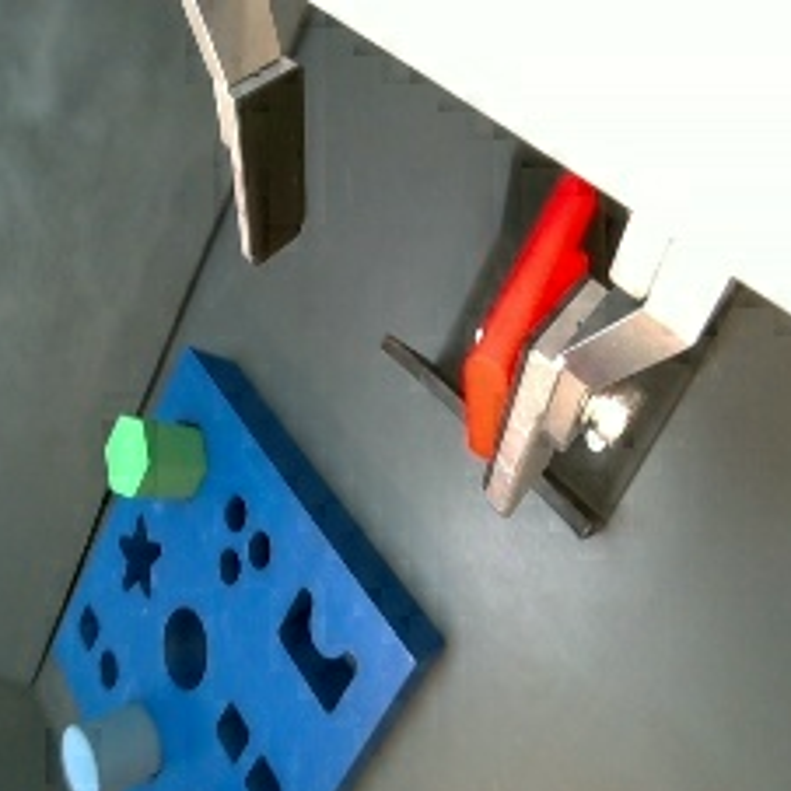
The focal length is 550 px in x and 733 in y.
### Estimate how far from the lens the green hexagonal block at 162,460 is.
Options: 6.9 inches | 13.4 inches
13.4 inches

